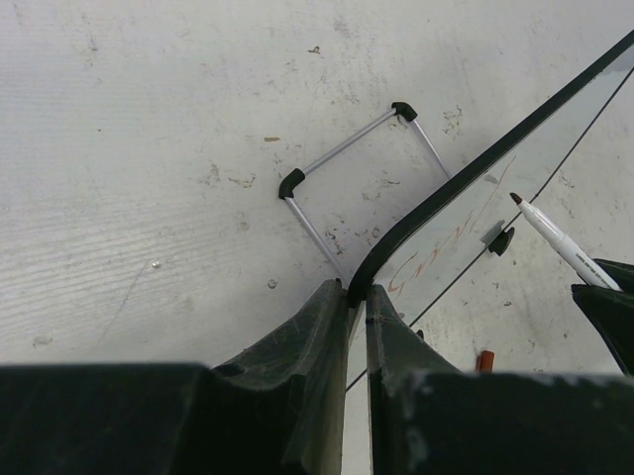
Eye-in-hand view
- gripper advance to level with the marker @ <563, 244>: 5.9 centimeters
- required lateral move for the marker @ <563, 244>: right
